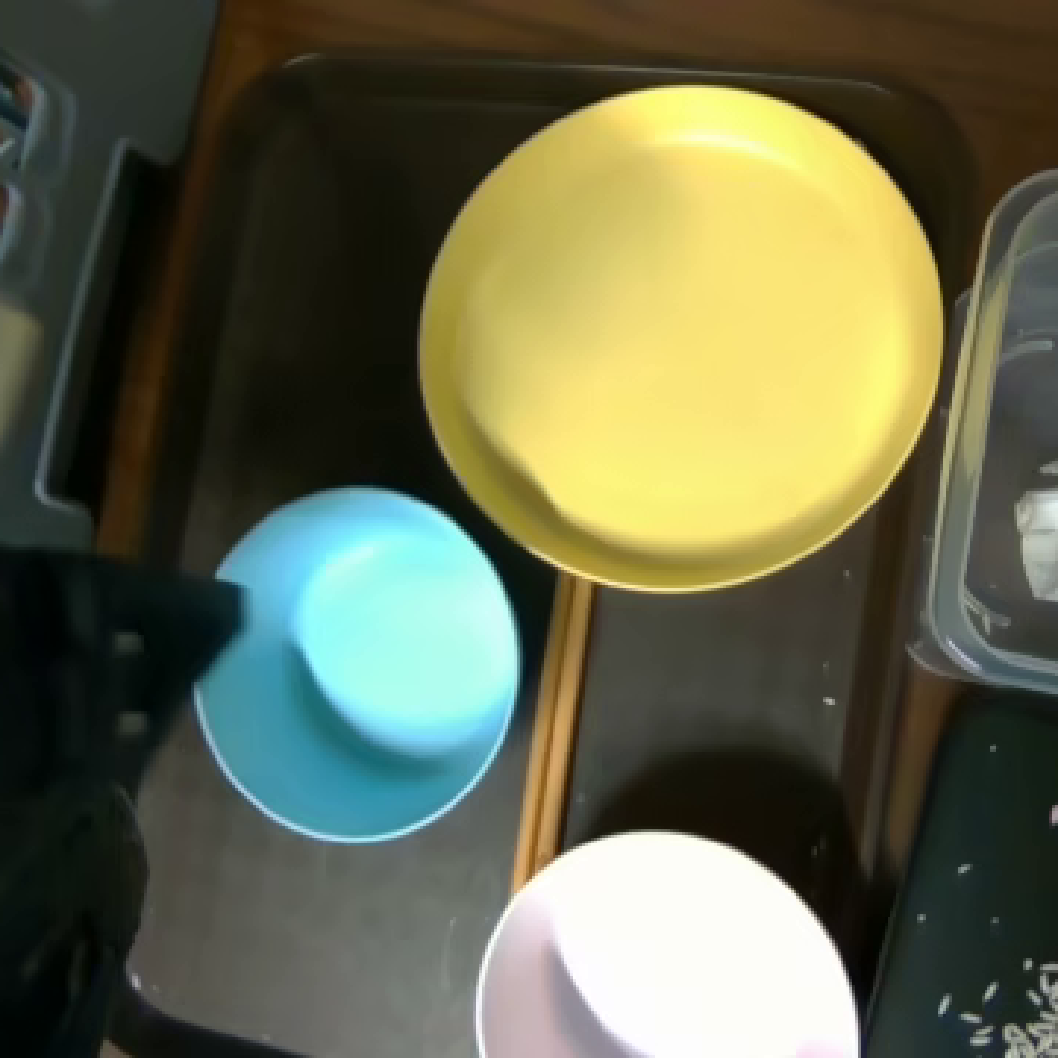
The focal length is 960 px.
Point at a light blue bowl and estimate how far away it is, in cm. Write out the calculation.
Pixel: (357, 692)
Edge pixels: (331, 837), (393, 493)
Size in the image = √((393 − 331)² + (837 − 493)²) = 350 px
Physical size ≈ 12.4 cm
Distance from the camera = focal length × physical size / size in the image = 960 × 12.4 / 350 = 34.0 cm
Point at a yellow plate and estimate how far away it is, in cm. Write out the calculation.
Pixel: (683, 324)
Edge pixels: (421, 337), (941, 337)
Size in the image = 941 − 421 = 520 px
Physical size ≈ 18.8 cm
Distance from the camera = focal length × physical size / size in the image = 960 × 18.8 / 520 = 34.7 cm
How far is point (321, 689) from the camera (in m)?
0.37
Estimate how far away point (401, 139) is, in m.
0.39
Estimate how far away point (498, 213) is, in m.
0.36
